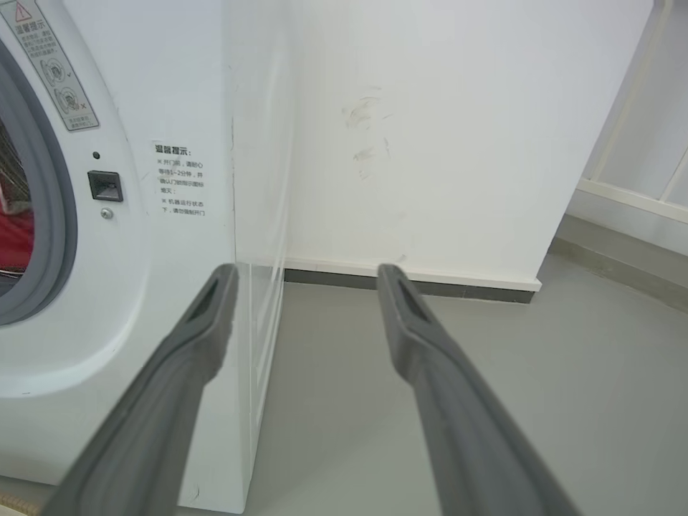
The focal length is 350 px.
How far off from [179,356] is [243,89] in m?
0.208

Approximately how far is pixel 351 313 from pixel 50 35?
2.649 ft

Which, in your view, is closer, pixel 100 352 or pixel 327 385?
pixel 100 352

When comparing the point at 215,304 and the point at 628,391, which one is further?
the point at 628,391

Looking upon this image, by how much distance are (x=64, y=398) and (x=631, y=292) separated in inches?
57.28

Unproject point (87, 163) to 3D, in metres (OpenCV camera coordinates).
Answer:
(-0.185, -0.069, 0.233)

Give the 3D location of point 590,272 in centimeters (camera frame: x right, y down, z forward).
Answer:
(81.3, 4.8, 125.6)

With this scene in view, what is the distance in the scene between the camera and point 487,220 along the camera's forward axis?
0.931m

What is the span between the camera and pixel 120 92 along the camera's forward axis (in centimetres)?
19.3

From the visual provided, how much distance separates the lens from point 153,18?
176mm

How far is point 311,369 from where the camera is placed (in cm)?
74.7

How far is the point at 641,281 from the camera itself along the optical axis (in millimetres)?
1200

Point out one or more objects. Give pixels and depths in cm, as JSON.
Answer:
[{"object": "white wall", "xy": [418, 144], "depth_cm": 83.3}]

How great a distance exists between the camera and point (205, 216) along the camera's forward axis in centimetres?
23.6

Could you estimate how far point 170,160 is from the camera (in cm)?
21.6

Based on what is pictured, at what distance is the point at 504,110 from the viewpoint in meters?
0.803

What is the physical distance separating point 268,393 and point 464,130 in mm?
702

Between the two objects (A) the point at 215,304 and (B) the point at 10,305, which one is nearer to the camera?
(A) the point at 215,304
